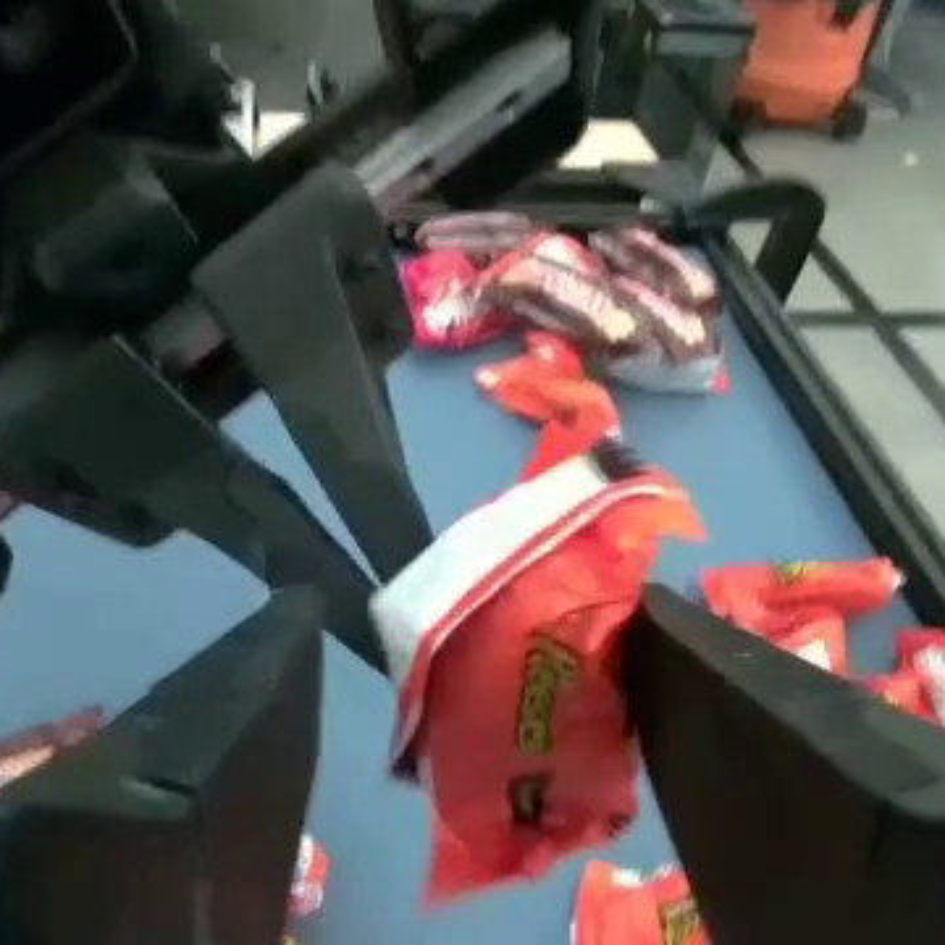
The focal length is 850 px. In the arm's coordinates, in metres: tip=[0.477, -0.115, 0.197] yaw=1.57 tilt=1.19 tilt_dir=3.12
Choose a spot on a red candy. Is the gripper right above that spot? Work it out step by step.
Red candy: pixel (534, 660)
Going straight down, the gripper lands at: (476, 622)
Error right in the picture: about 0.004 m
Error up in the picture: about -0.012 m
Picture right, in the arm's axes = (cos(yaw), sin(yaw)) = (cos(1.57), sin(1.57)) = (0.001, 1.000)
Picture up, in the arm's axes = (-sin(yaw), cos(yaw)) = (-1.000, 0.001)
Move = error right * picture right + error up * picture up = 0.004 * (0.001, 1.000) + (-0.012) * (-1.000, 0.001) = (0.012, 0.004) m
New position = tip + move = (0.477, -0.115) + (0.012, 0.004) = (0.489, -0.111) m
Distance to move = sqrt(0.012^2 + 0.004^2) = 0.013 m
Lined up (within 0.02 m)? 0.013 < 0.02, so yes
